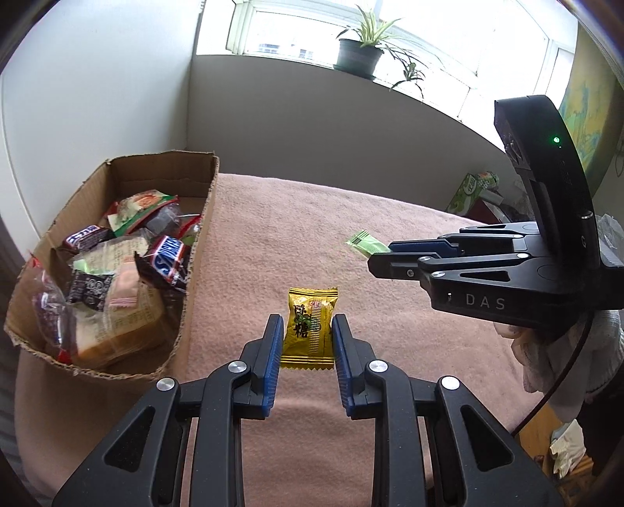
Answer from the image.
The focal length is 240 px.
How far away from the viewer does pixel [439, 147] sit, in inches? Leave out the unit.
29.1
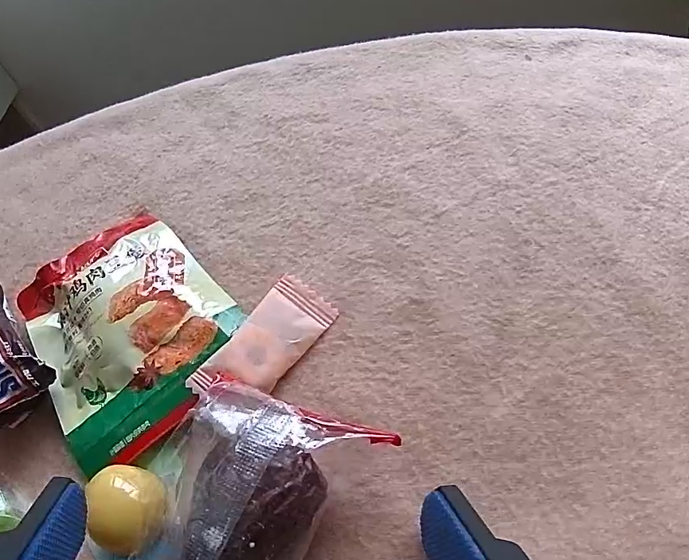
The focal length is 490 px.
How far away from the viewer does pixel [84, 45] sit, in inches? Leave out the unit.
23.7
